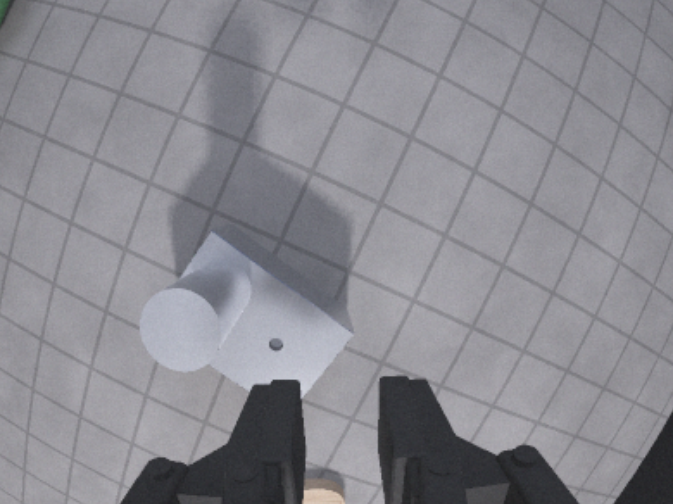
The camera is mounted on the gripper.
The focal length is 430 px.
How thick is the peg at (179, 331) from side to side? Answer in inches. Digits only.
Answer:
1
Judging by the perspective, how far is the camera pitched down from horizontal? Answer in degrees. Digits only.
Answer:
83
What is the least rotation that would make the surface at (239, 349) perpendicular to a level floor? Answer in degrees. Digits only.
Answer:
90
